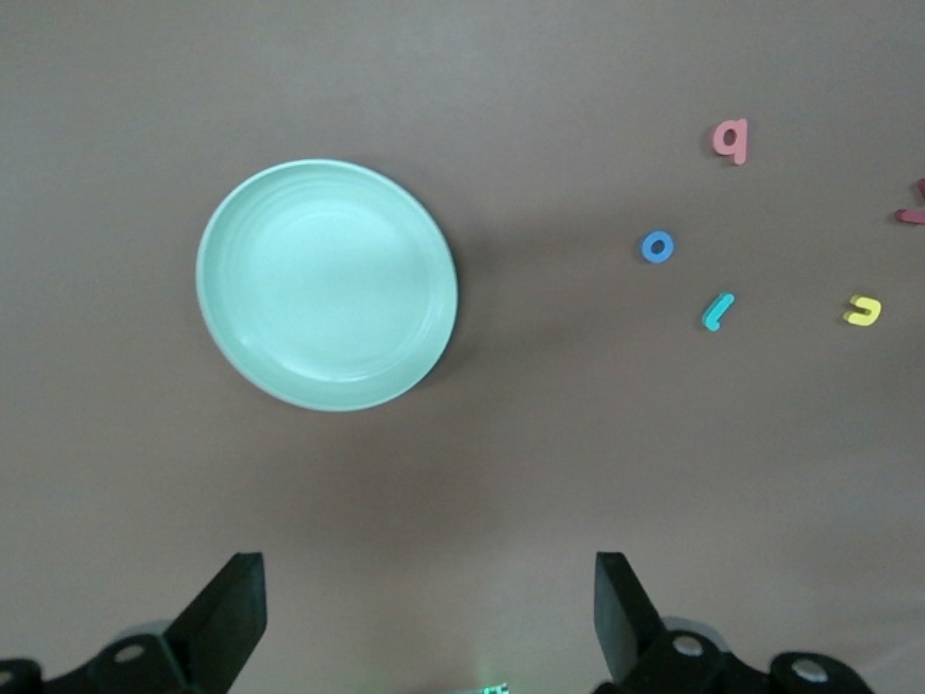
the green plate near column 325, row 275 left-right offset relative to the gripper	left 10.2 centimetres
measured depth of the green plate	44.4 centimetres
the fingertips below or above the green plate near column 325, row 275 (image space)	below
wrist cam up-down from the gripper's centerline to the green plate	up 9.9 centimetres
